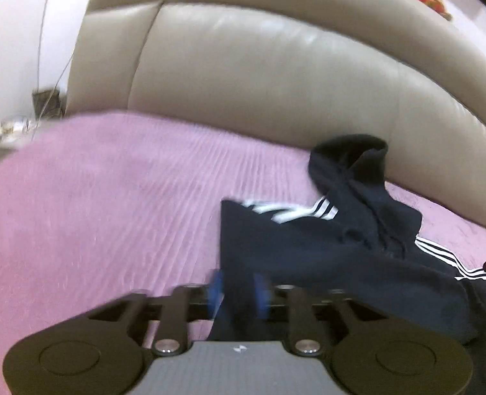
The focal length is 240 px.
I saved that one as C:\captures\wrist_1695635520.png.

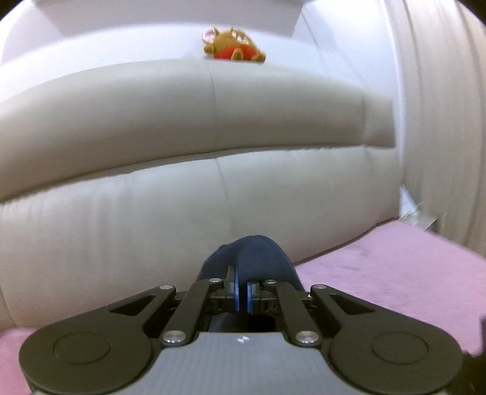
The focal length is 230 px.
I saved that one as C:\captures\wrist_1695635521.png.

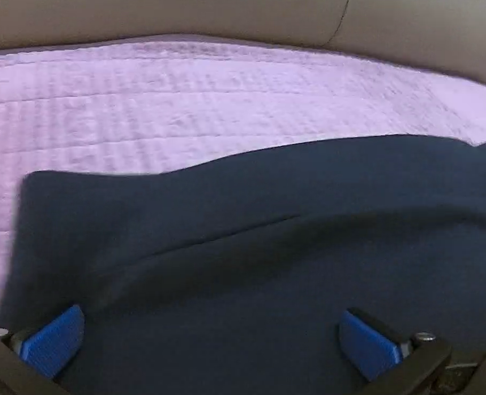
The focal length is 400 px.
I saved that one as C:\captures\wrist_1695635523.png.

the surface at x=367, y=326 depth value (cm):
11.9
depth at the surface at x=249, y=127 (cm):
26.8
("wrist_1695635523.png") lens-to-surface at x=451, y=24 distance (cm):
48.7
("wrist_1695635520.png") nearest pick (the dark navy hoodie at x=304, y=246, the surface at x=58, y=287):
surface at x=58, y=287
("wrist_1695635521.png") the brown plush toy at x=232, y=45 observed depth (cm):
60.2
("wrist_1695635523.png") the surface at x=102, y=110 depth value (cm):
24.5
